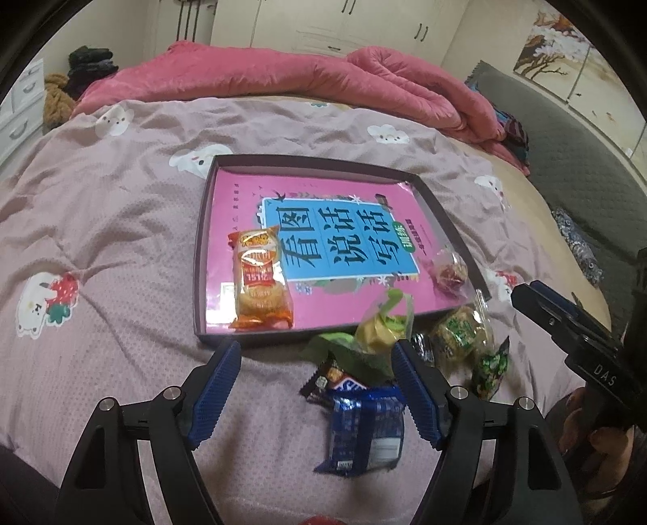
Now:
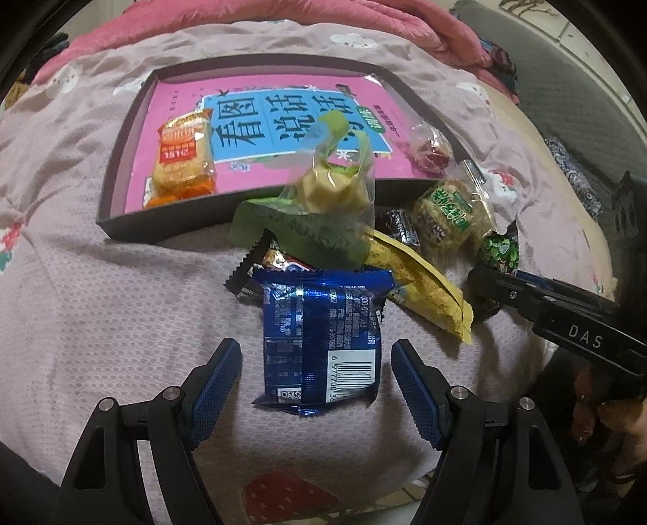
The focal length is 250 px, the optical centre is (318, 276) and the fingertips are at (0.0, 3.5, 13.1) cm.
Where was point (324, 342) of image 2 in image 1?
[370, 434]
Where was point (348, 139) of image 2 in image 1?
[386, 263]
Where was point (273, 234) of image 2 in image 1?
[334, 356]
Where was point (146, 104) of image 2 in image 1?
[211, 196]
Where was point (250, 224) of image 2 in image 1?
[319, 349]
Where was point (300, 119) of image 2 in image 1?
[349, 240]
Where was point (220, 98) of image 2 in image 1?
[278, 204]
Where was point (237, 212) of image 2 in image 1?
[311, 341]
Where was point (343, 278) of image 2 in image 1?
[382, 391]
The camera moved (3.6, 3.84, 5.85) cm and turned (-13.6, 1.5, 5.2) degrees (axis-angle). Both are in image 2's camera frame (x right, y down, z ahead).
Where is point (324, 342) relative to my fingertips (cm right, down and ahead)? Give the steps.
Match in image 1: (370, 434)
Lens distortion: too large to triangulate
Depth ≈ 10.4 cm
Right of the camera = (x − centre x) × depth / focal length = (324 − 318) × 10.4 / 250 = 0.2 cm
Down from the camera = (y − centre y) × depth / focal length = (342 − 276) × 10.4 / 250 = 2.7 cm
Offset = (right, down, depth) − fingertips = (0.2, 2.7, 10.4) − (0.0, 3.5, 13.1) = (0.2, -0.8, -2.7) cm
Between the fingers? maybe
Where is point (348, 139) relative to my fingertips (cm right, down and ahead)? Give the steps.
Match in image 1: (386, 263)
Lens distortion: too large to triangulate
Depth ≈ 19.6 cm
Right of the camera ≈ 2.6 cm
Down from the camera ≈ -12.1 cm
Offset = (right, down, depth) − fingertips = (2.6, -12.1, 19.6) − (0.0, 3.5, 13.1) = (2.6, -15.6, 6.5) cm
Between the fingers? no
